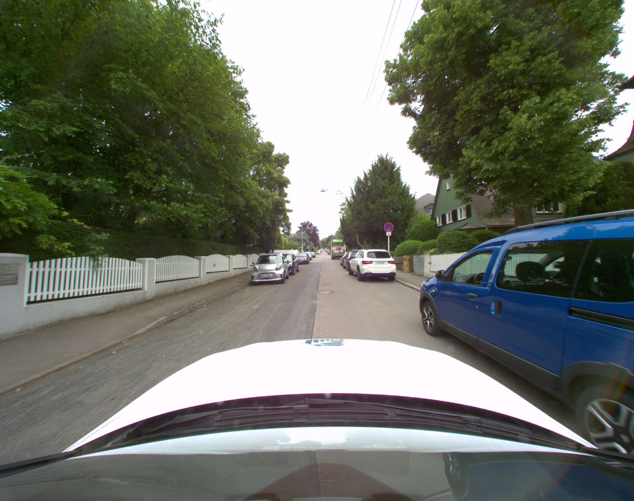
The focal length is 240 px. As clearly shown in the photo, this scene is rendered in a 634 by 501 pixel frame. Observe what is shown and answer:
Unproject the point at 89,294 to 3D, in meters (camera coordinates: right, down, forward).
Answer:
(-5.77, 1.11, 5.90)

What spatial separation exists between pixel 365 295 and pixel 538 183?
8.47 metres

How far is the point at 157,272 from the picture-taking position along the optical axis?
8.34 metres

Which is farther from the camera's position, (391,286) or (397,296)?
(391,286)

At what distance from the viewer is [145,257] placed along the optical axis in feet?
27.3

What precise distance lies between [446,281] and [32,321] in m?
7.81

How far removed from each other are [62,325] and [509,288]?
8.07 metres

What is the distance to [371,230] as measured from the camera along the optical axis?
2779 cm

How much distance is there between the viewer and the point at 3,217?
4081mm

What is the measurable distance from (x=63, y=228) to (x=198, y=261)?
18.3 ft

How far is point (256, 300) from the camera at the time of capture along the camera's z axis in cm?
778

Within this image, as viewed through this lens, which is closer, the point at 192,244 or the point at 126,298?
the point at 126,298

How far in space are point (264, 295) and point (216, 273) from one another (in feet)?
17.4

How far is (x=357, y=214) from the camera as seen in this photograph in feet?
88.0

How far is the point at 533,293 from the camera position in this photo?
2216 millimetres

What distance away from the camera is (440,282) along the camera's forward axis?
13.1 ft

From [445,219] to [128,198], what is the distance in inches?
913

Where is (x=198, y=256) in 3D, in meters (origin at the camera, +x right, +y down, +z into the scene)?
(-5.86, 0.35, 11.29)

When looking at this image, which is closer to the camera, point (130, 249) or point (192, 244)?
point (130, 249)

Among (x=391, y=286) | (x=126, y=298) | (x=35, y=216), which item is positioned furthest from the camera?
(x=391, y=286)

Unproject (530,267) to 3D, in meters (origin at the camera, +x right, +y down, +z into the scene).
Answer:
(3.50, 0.31, 3.97)

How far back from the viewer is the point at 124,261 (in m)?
6.92

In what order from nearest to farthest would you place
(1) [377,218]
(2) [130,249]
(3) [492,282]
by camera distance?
(3) [492,282] < (2) [130,249] < (1) [377,218]
